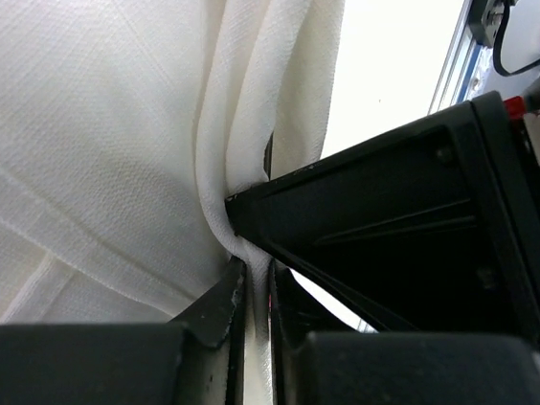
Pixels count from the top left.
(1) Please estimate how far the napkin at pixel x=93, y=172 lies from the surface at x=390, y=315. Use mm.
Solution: Around 87 mm, point to point.
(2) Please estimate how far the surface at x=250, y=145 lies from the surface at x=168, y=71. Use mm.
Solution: Around 32 mm, point to point.
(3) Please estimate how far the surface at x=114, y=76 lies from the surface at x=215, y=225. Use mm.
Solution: Around 55 mm, point to point.
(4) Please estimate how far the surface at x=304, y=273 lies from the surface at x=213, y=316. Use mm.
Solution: Around 39 mm, point to point.
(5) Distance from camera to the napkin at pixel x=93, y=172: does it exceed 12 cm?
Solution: No.
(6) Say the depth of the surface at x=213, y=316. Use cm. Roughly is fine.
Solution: Roughly 8 cm from the viewpoint.
